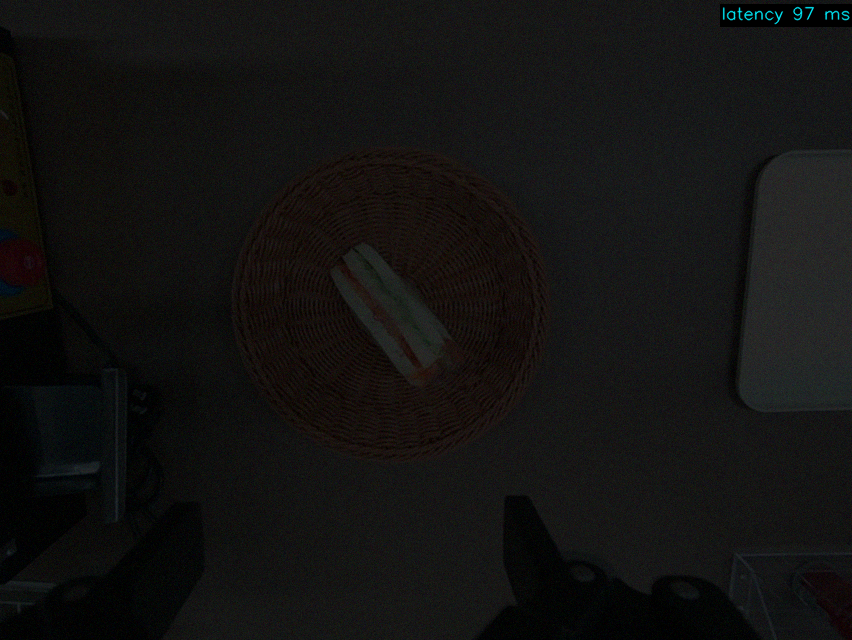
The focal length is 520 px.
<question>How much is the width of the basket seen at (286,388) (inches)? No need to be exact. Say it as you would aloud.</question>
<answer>eleven inches</answer>
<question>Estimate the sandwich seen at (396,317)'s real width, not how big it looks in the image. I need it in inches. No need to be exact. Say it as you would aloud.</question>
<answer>two inches</answer>
